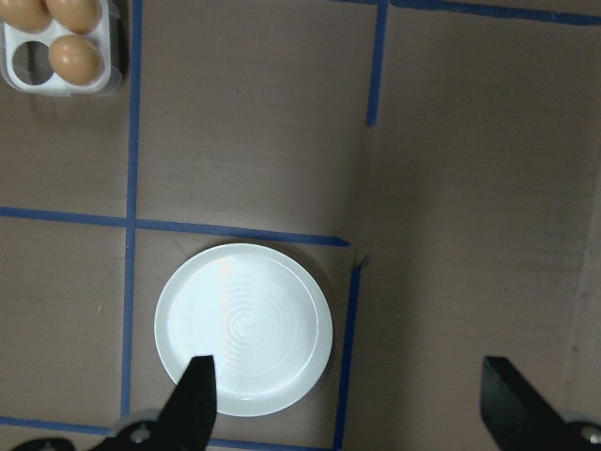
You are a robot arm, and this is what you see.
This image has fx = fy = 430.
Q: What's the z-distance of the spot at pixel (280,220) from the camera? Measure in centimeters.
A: 44.4 cm
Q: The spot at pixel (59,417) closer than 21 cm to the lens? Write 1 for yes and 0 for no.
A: 0
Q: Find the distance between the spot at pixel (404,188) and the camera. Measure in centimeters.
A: 43.8 cm
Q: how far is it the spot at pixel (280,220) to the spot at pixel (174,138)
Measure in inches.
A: 5.3 in
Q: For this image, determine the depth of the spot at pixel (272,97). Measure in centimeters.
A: 42.9 cm
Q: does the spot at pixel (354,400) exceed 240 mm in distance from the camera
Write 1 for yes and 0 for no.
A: 1
